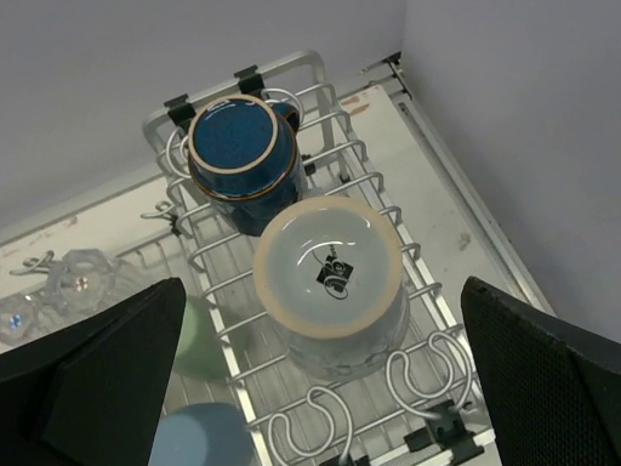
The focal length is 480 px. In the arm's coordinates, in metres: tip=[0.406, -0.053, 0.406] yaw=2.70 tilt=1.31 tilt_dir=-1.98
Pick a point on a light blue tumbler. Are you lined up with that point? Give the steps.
Light blue tumbler: pixel (201, 445)
Spot straight below the gripper: (336, 321)
Offset right in the image ~ -0.119 m
Offset up in the image ~ -0.051 m
Image right, in the arm's axes = (cos(yaw), sin(yaw)) = (cos(2.70), sin(2.70)) = (-0.904, 0.427)
Image up, in the arm's axes = (-sin(yaw), cos(yaw)) = (-0.427, -0.904)
Move = offset right * image right + offset up * image up = -0.119 * (-0.904, 0.427) + (-0.051) * (-0.427, -0.904) = (0.129, -0.005) m
New position = tip + move = (0.406, -0.053) + (0.129, -0.005) = (0.535, -0.058) m
Length of the move = sqrt(0.129**2 + (-0.005)**2) = 0.129 m
Lined up (within 0.02 m)? 0.129 >= 0.02, so no
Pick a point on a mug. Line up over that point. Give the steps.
Mug: pixel (329, 260)
Spot straight below the gripper: (336, 321)
Offset right in the image ~ -0.004 m
Offset up in the image ~ 0.029 m
Image right, in the arm's axes = (cos(yaw), sin(yaw)) = (cos(2.70), sin(2.70)) = (-0.904, 0.427)
Image up, in the arm's axes = (-sin(yaw), cos(yaw)) = (-0.427, -0.904)
Move = offset right * image right + offset up * image up = -0.004 * (-0.904, 0.427) + 0.029 * (-0.427, -0.904) = (-0.009, -0.028) m
New position = tip + move = (0.406, -0.053) + (-0.009, -0.028) = (0.397, -0.081) m
Length of the move = sqrt((-0.009)**2 + (-0.028)**2) = 0.029 m
Lined up to begin with (within 0.02 m)? 0.029 >= 0.02, so no
